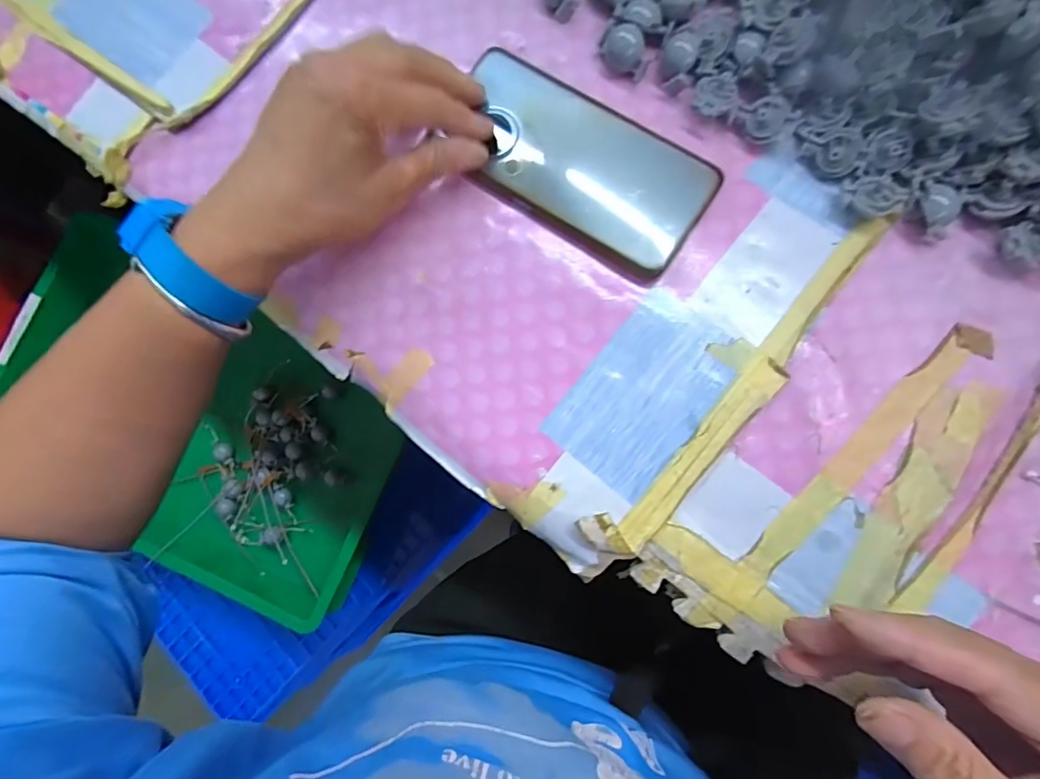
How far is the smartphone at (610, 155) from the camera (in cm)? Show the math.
Edges: (472, 71), (703, 213)
True size across the view: about 16.4 cm
Size in pixels = sqrt((703 - 472)^2 + (213 - 71)^2) = 271 px
Focal length: about 510 px
Depth = focal length * true size / size in pixels = 510 * 16.4 / 271 = 30.9 cm
